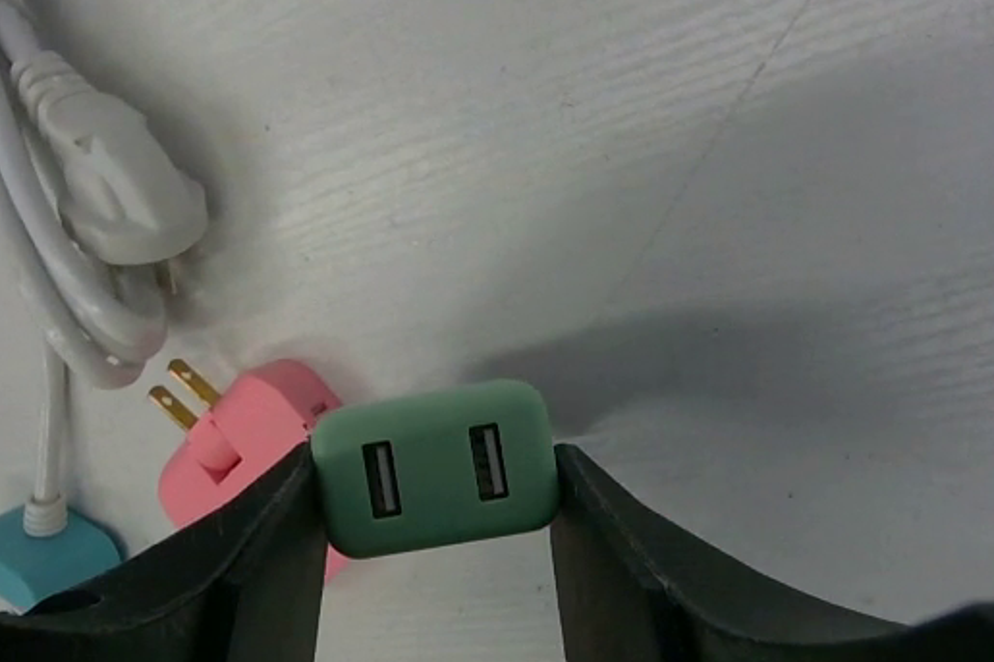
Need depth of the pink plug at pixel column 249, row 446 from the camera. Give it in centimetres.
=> 19.7 cm from the camera.
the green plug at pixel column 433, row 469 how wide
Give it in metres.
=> Around 0.027 m, I'd say.
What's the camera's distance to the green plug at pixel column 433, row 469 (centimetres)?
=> Depth: 13.1 cm.
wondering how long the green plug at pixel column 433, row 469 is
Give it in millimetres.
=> Roughly 40 mm.
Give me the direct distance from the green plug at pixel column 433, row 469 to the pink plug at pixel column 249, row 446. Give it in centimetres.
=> About 8.2 cm, straight-line.
